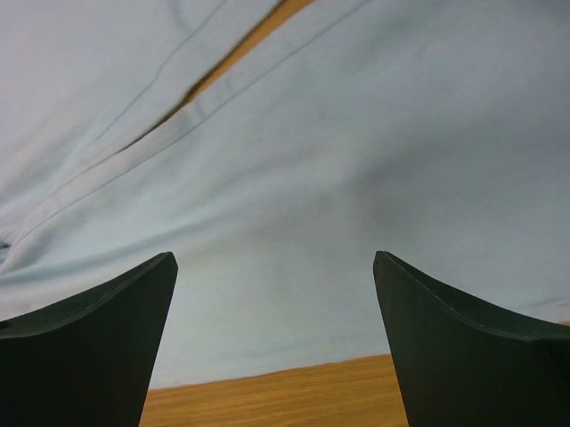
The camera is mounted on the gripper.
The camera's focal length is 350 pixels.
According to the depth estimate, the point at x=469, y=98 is 185 millimetres from the camera.
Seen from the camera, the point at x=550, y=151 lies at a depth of 178 millimetres.
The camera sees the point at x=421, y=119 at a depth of 198 millimetres.
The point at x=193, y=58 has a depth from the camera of 241 millimetres.
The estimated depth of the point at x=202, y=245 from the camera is 289 millimetres.
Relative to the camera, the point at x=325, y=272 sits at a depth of 253 millimetres.
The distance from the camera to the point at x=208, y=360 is 331 millimetres.
